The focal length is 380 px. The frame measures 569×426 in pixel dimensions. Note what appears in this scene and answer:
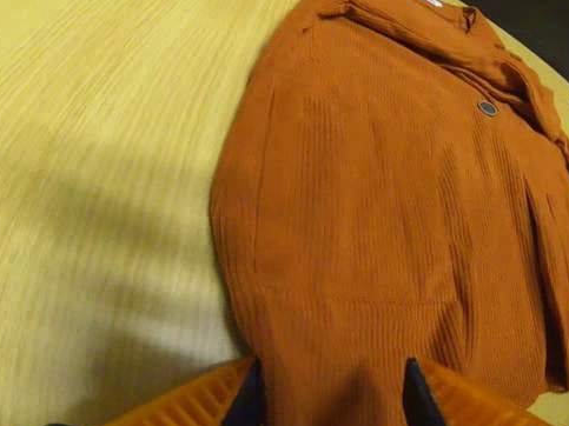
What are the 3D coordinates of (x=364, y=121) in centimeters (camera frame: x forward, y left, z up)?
(21.3, -4.6, 6.2)

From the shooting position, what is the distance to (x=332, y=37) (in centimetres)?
25.1

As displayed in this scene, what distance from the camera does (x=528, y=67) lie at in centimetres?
36.3

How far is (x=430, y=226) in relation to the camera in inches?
7.52

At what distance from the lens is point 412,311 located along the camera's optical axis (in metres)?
0.16

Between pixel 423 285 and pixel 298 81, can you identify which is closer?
pixel 423 285

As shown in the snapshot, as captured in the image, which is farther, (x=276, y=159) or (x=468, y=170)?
(x=468, y=170)

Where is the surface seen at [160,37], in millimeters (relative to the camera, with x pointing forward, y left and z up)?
(199, 80, 120)

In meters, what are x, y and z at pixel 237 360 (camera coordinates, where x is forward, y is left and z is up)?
(0.134, 0.020, -0.064)

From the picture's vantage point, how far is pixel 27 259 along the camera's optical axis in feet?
0.39

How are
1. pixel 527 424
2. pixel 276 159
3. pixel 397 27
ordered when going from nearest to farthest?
pixel 527 424
pixel 276 159
pixel 397 27

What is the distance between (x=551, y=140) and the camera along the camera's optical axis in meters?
0.33

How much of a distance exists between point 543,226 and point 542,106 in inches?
7.96

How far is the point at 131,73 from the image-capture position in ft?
0.58

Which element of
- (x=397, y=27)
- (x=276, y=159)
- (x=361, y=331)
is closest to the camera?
(x=361, y=331)

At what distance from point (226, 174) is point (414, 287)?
0.11m

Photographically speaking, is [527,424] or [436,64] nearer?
[527,424]

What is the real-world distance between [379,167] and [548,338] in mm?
167

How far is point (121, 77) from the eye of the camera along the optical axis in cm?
17.5

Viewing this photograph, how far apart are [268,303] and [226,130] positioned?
9.9cm

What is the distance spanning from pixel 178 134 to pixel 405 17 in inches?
9.92

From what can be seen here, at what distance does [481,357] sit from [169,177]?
0.18m

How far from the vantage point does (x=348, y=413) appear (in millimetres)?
134
